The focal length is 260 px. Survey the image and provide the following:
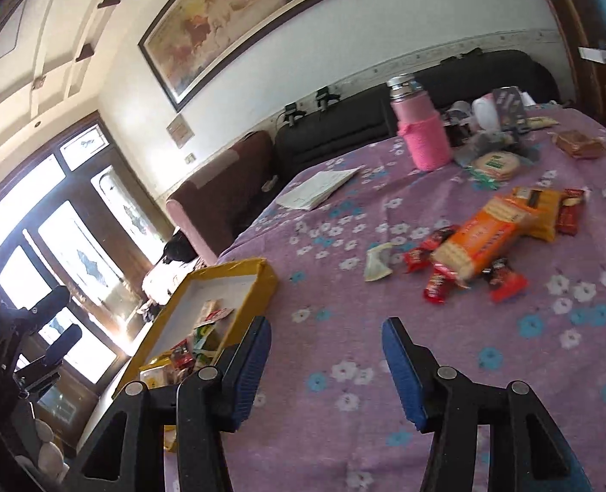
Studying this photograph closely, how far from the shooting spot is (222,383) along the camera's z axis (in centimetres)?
7.3

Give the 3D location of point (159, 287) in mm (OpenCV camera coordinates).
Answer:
(-1380, 385, 2238)

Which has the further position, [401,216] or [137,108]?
[137,108]

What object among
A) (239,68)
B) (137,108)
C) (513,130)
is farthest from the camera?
(137,108)

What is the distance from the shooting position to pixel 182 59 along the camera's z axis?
168.9 centimetres

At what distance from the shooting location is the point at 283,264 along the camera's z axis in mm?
444

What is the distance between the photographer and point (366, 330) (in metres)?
0.253

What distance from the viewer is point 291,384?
24.5 centimetres

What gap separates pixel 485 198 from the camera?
0.293 m

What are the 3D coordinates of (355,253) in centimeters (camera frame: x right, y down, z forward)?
(7.3, 1.0, 36.2)

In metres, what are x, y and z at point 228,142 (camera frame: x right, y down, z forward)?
(-0.664, -0.911, 2.143)

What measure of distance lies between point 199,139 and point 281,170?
1.077 meters

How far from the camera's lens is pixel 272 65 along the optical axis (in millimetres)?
1545

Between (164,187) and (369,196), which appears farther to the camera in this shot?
(164,187)

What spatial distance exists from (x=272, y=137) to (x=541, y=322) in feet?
6.795

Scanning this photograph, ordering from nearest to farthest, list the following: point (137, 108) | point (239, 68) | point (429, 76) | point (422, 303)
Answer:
point (422, 303) < point (429, 76) < point (239, 68) < point (137, 108)

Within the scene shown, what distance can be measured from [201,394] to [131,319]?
3.297 m

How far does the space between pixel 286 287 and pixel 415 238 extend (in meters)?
0.196

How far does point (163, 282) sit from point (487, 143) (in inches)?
95.79

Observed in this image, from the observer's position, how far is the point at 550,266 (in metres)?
0.171

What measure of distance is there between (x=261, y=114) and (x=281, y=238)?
5.580 ft

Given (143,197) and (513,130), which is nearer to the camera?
(513,130)

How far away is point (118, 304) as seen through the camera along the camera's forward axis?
8.140 feet
